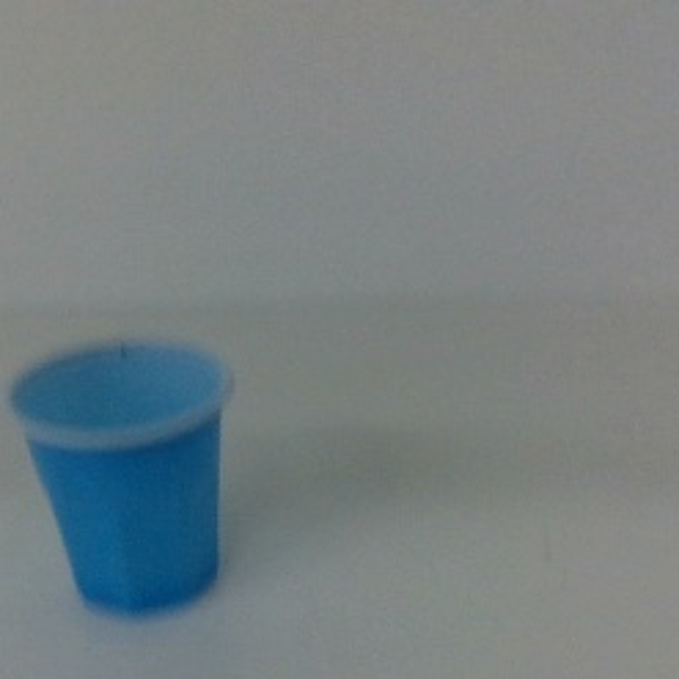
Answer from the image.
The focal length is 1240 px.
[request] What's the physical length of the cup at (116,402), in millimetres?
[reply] My estimate is 90mm.
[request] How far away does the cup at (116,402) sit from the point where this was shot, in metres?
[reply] Roughly 0.421m from the viewpoint.
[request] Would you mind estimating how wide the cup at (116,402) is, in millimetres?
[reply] Close to 56mm.
